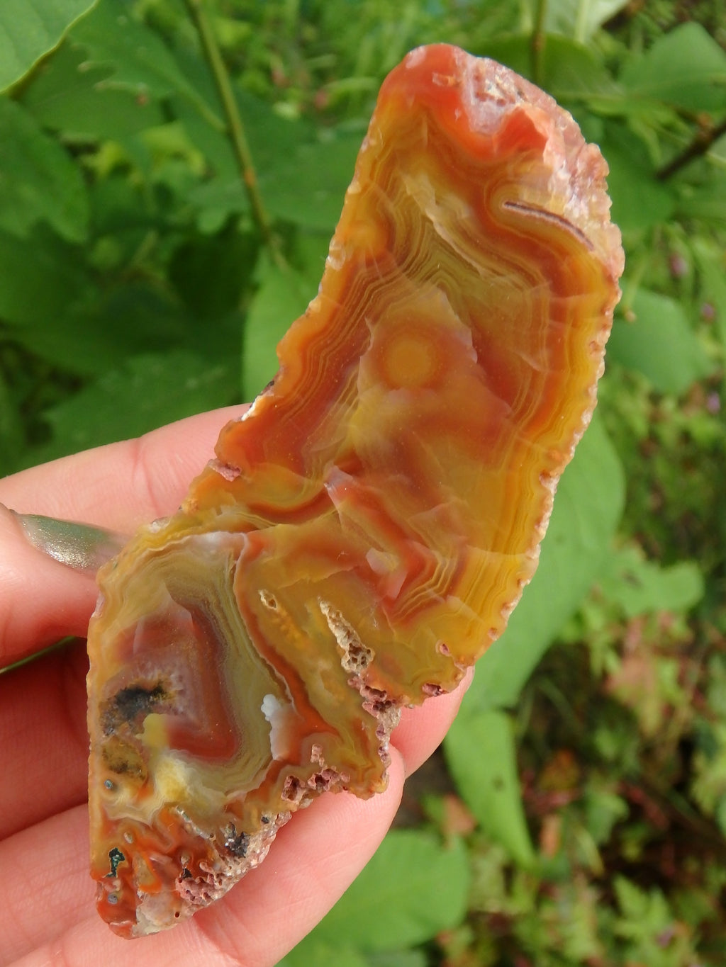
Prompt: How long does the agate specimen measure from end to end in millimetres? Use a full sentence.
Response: The overall length of the agate specimen works out to 113 mm.

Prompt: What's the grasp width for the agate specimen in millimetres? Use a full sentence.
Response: Width-wise, the agate specimen comes in at 40 mm.

